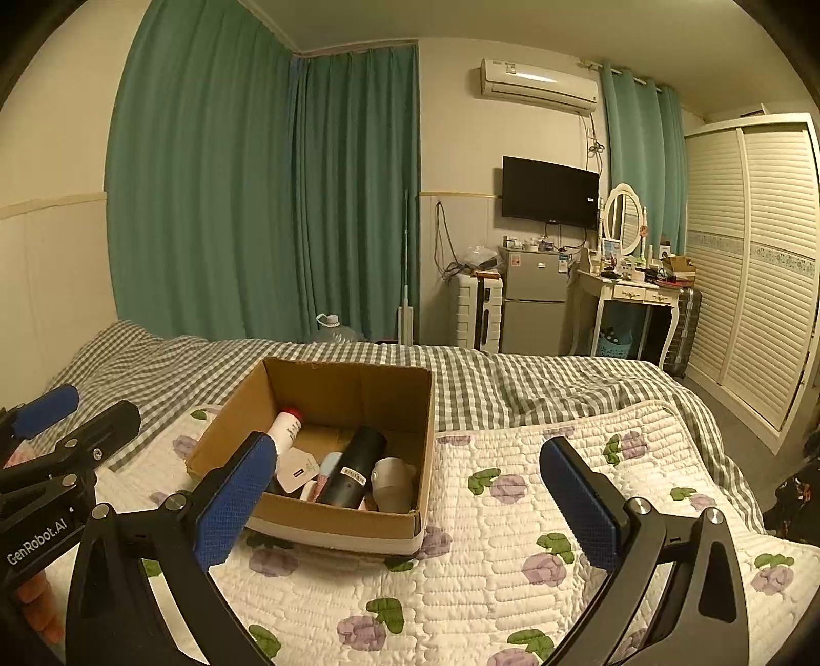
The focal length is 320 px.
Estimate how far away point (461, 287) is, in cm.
175.8
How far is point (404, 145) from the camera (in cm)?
191.2
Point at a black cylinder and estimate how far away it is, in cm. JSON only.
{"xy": [346, 486], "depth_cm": 29.6}
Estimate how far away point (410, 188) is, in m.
2.01
